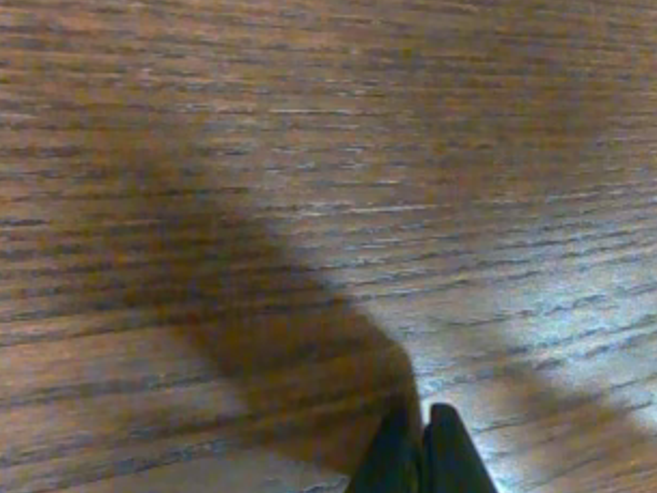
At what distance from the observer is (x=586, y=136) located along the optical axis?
0.100m

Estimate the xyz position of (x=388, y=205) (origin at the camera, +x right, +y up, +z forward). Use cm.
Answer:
(0.8, 0.5, 9.2)

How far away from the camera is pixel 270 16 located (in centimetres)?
8.1

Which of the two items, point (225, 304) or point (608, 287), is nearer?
point (225, 304)

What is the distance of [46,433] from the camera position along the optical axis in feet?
0.276

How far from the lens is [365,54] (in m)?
0.086

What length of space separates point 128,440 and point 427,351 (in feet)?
0.130

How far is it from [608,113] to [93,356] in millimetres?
77

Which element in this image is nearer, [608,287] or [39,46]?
[39,46]

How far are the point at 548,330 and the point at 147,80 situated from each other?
2.66 inches

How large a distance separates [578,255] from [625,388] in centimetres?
2.7

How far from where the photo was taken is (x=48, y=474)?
0.085 meters

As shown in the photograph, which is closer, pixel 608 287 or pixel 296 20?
pixel 296 20

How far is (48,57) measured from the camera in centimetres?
7.5

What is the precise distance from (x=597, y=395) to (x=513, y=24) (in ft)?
0.203

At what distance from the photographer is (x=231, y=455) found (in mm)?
92

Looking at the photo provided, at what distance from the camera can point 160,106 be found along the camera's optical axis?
0.261 ft

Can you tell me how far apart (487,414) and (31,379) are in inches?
2.42

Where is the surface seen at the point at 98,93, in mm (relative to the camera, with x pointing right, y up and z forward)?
(-24, 16, 77)

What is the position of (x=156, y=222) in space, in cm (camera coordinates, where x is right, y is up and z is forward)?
(-1.9, 0.3, 8.2)

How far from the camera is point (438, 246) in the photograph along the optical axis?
9.6 centimetres
